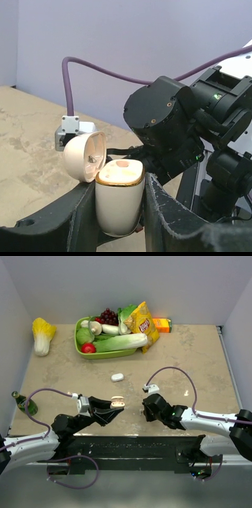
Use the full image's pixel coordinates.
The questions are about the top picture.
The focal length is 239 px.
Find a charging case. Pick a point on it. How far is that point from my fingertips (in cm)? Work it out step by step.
Where the fingertips would meet: at (122, 180), depth ≈ 14.8 cm
Charging case: at (118, 203), depth ≈ 10.6 cm
Ahead = object depth − fingertip depth = 10.6 − 14.8 = -4.2 cm
Right of the fingertips ≈ 0.1 cm
Down from the fingertips ≈ 0.4 cm
Straight-line distance = √(ahead² + right² + down²) = √((-4.2)² + 0.1² + 0.4²) = 4.2 cm
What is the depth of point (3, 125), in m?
0.615
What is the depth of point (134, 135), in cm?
75.8
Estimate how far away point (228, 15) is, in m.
0.617
